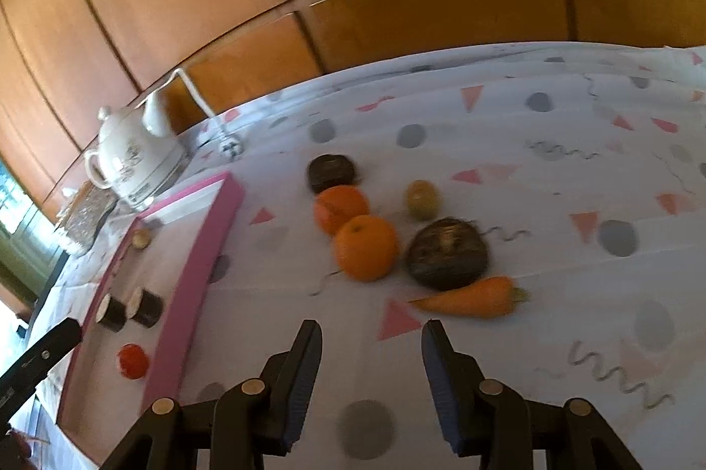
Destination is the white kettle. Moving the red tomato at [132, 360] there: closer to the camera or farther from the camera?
farther

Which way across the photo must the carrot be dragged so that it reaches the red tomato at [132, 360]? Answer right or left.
left

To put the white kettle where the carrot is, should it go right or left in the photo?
right

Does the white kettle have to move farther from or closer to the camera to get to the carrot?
closer

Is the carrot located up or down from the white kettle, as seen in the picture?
down

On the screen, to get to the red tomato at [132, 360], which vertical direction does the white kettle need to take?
down

